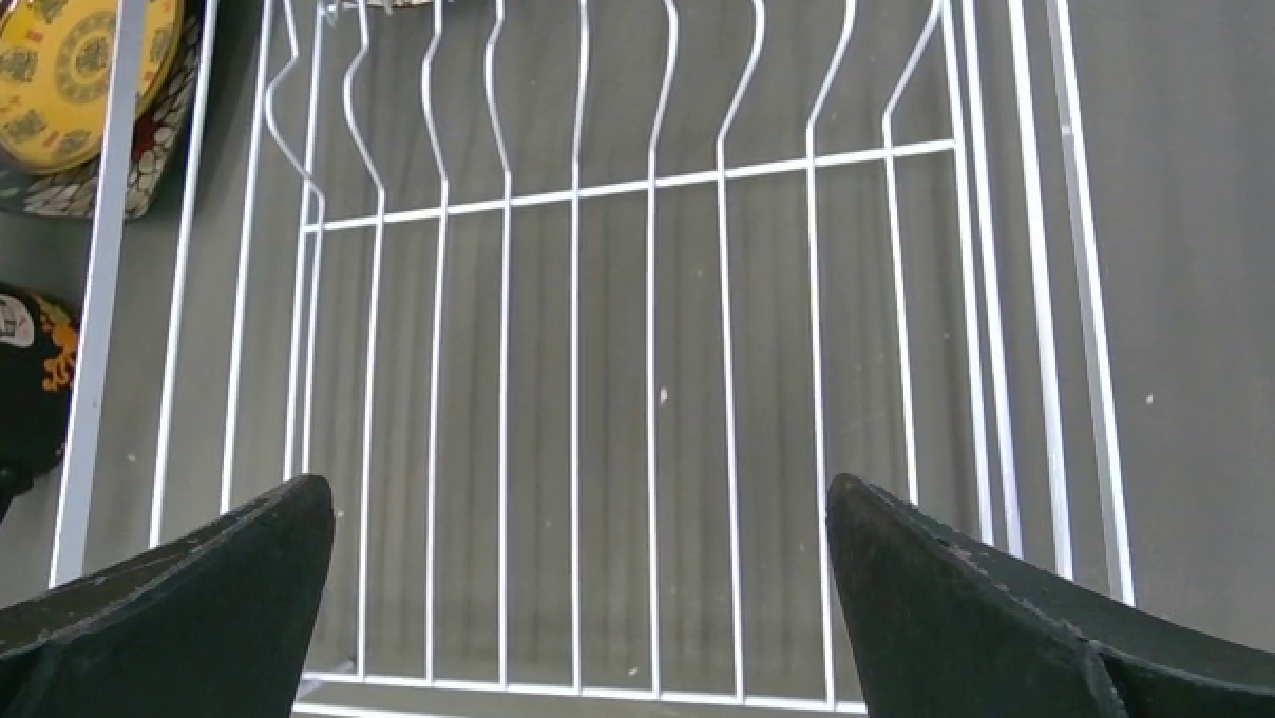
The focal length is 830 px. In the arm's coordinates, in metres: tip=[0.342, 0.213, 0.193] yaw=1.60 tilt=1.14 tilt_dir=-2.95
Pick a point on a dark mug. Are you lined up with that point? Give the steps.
Dark mug: pixel (1, 343)
Where the gripper would land, going straight down: (738, 540)
Gap right in the image ≈ -0.332 m
Gap up in the image ≈ 0.093 m
Image right, in the arm's axes = (cos(yaw), sin(yaw)) = (cos(1.60), sin(1.60)) = (-0.029, 1.000)
Image up, in the arm's axes = (-sin(yaw), cos(yaw)) = (-1.000, -0.029)
Move = gap right × image right + gap up × image up = -0.332 × (-0.029, 1.000) + 0.093 × (-1.000, -0.029) = (-0.083, -0.335) m
Goal = tip + move = (0.342, 0.213) + (-0.083, -0.335) = (0.259, -0.122) m
Length of the move = √((-0.083)² + (-0.335)²) = 0.345 m
Lined up (within 0.02 m)? 0.345 ≥ 0.02, so no
